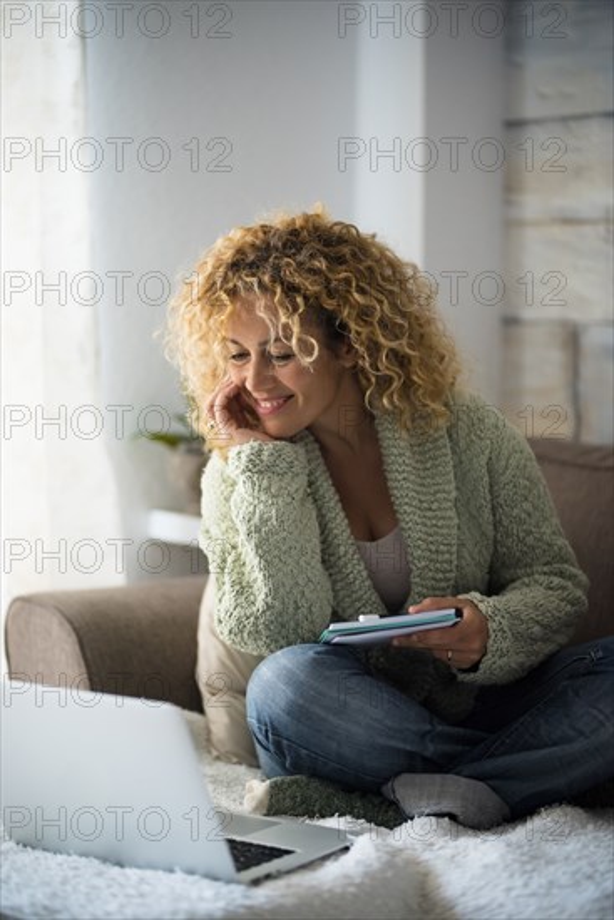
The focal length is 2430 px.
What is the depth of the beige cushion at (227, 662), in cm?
272.4
